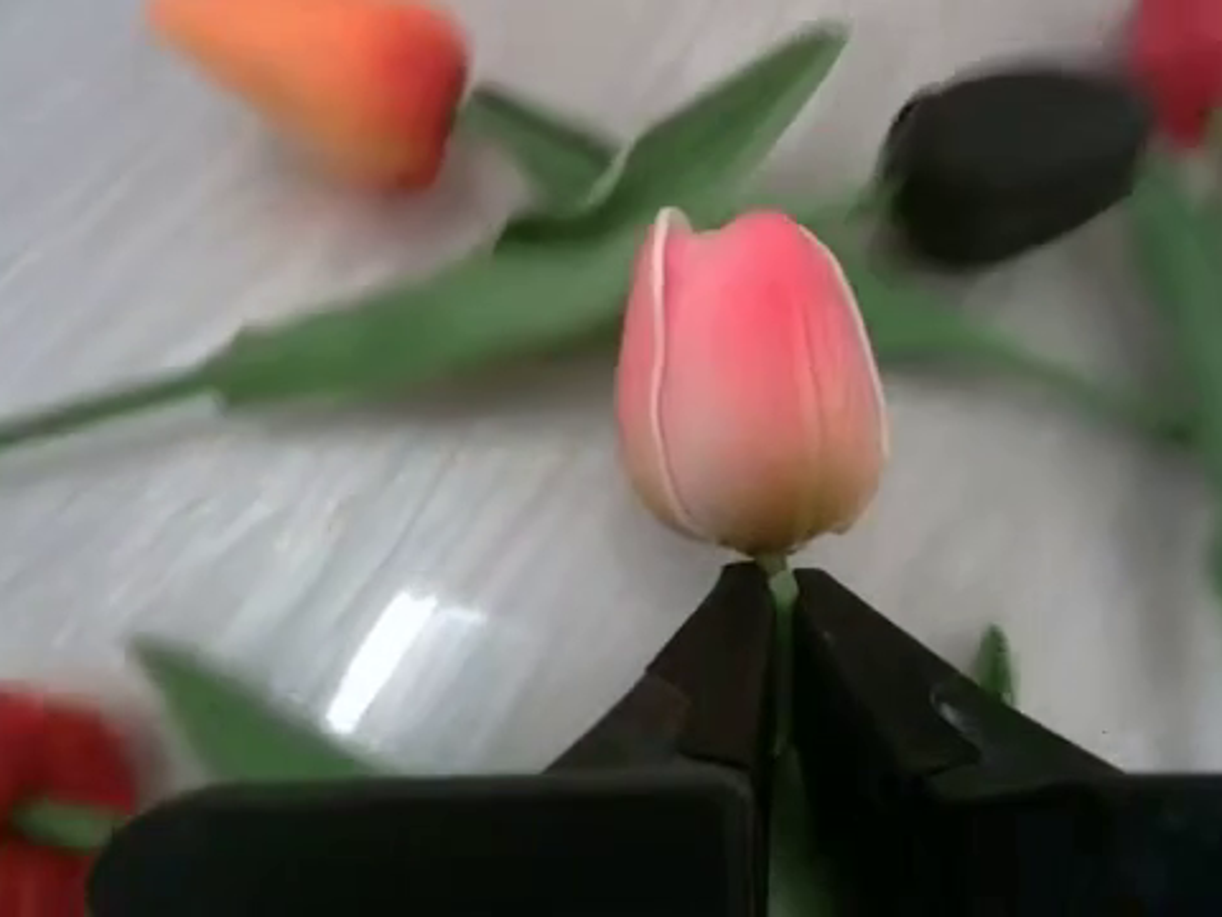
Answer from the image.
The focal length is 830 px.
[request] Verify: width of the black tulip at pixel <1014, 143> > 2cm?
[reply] yes
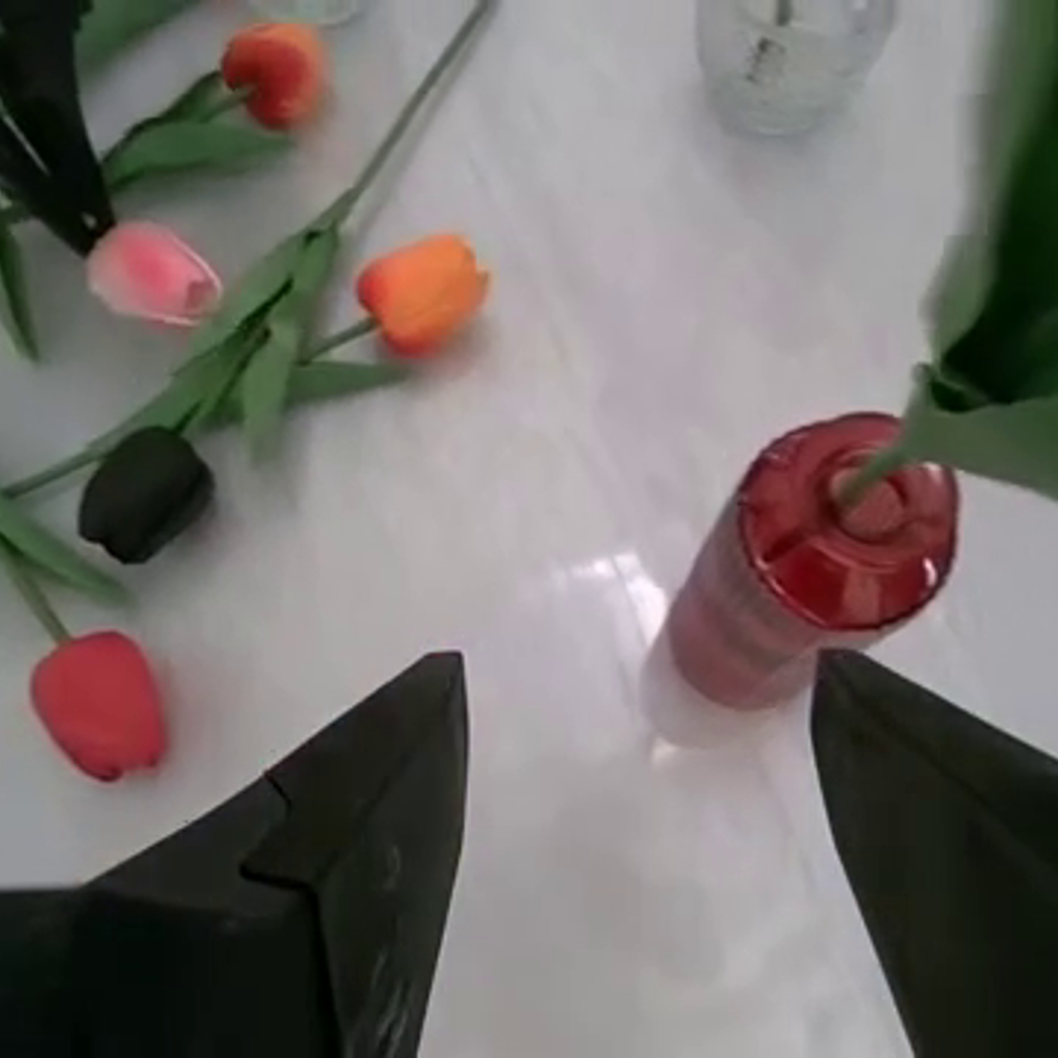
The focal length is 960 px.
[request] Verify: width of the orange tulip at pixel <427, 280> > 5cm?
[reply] no
